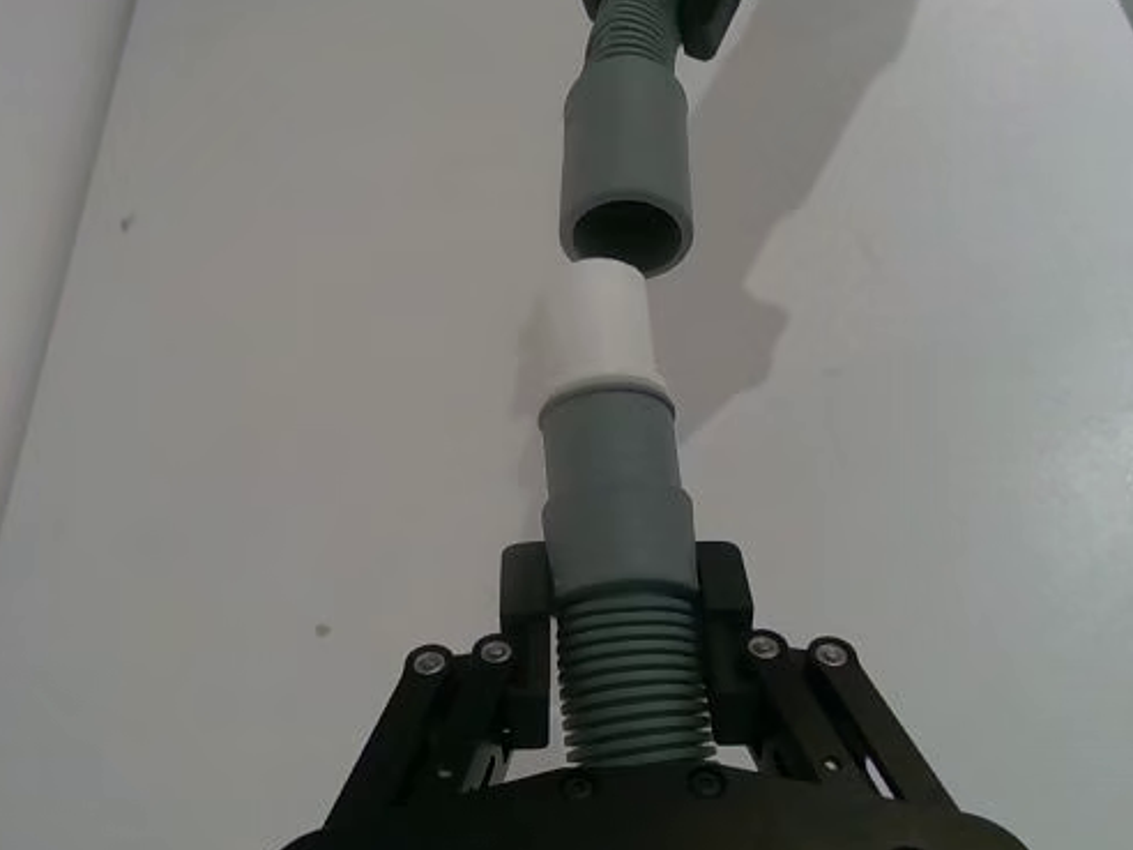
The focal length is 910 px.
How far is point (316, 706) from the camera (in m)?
0.26
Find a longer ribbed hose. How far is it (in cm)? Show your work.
Pixel: (629, 646)
Endpoints: (562, 683), (697, 672)
Span in pixels = √((697 - 562)² + (683 - 672)²) = 135 px
Real span ≈ 2.1 cm
Depth = focal length · real span / span in pixels = 910 · 2.1 / 135 = 14.2 cm
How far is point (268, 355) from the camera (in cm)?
33.9
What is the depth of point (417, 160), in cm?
38.1
